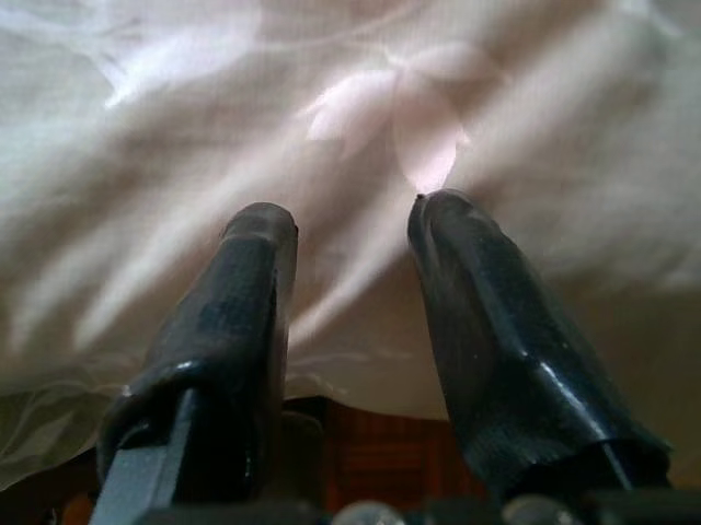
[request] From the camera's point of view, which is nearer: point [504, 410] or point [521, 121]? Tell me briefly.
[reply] Looking at point [504, 410] and point [521, 121], what sits nearer the lens is point [504, 410].
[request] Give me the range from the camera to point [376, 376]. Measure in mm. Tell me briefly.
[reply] The distance between the lens and point [376, 376] is 139 millimeters.
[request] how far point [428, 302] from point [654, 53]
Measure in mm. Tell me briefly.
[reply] The distance of point [428, 302] from point [654, 53] is about 80 millimeters.
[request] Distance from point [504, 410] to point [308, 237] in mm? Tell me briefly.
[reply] Measured in 3D, the distance from point [308, 237] to point [504, 410] is 70 millimeters.
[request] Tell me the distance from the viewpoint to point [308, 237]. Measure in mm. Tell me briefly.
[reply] Relative to the camera, point [308, 237] sits at a depth of 117 millimeters.
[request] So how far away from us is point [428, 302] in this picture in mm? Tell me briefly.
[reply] Along the camera's viewing axis, point [428, 302] is 103 millimeters out.
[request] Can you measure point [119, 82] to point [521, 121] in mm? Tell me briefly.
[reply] Going straight from point [119, 82] to point [521, 121] covers 102 millimeters.
